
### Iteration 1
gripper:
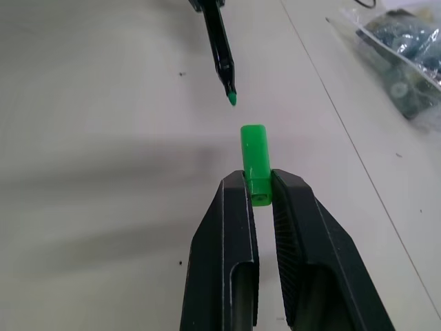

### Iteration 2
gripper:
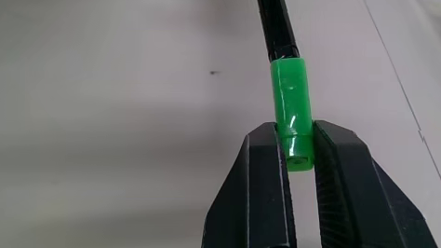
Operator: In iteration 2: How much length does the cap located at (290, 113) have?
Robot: 1.3 inches or so.
